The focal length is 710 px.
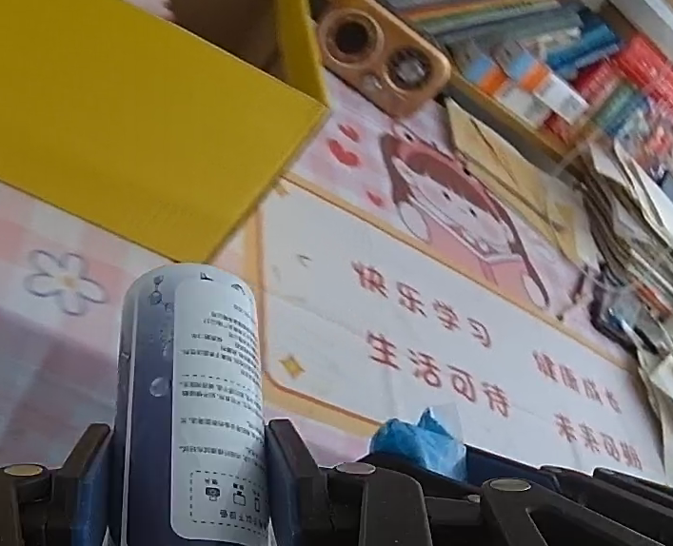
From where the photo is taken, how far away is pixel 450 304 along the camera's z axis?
1.771 ft

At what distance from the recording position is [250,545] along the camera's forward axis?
0.391 feet

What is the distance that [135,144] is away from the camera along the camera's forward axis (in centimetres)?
31.3

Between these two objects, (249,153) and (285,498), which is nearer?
(285,498)

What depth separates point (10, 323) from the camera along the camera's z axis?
280 mm

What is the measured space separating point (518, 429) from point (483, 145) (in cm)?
44.7

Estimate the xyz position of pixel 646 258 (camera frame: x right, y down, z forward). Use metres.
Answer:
(0.406, -0.018, 0.862)

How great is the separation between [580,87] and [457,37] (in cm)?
20.7

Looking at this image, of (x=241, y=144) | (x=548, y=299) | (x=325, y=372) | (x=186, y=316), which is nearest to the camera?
(x=186, y=316)

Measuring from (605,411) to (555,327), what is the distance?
0.093 metres

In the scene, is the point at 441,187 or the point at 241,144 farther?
the point at 441,187

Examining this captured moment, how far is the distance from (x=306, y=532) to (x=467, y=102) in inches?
35.64

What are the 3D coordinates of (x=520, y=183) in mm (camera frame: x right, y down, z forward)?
(227, -108, 848)

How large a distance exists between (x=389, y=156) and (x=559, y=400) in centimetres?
26.8

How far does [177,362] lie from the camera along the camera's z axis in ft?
0.446

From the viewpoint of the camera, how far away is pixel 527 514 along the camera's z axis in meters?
0.092

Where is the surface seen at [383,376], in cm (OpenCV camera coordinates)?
(2.9, 6.1, 42.3)

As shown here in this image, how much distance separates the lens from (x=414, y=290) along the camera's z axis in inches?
20.40

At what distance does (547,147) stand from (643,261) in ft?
0.712

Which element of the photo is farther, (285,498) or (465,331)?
(465,331)

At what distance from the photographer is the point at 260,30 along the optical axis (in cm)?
45.8

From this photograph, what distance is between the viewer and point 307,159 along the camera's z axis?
54.6 centimetres

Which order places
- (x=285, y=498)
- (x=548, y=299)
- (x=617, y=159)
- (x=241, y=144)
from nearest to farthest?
(x=285, y=498) < (x=241, y=144) < (x=548, y=299) < (x=617, y=159)
